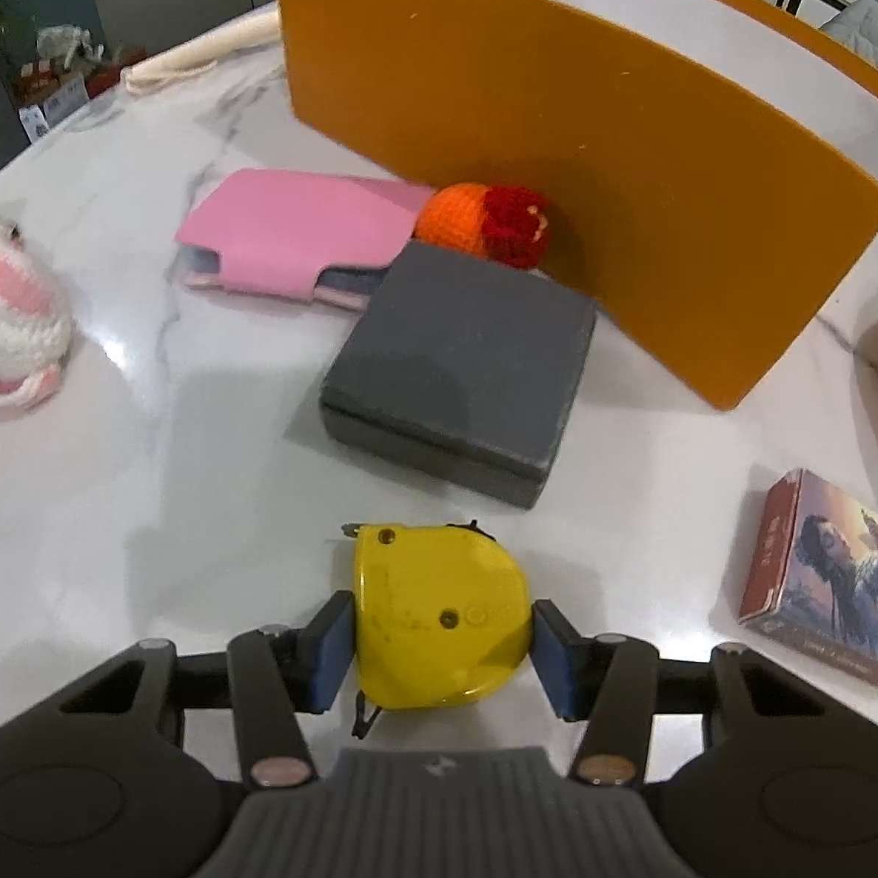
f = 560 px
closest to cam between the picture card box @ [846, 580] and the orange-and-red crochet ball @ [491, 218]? the picture card box
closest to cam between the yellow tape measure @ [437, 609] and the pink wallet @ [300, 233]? the yellow tape measure
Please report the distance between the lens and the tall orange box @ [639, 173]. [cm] roughly 15.7 cm
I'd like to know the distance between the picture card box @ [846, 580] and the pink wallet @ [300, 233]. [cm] roughly 24.0 cm
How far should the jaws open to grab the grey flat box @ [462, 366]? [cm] roughly 7.2 cm
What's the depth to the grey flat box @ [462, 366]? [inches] roughly 6.5 in
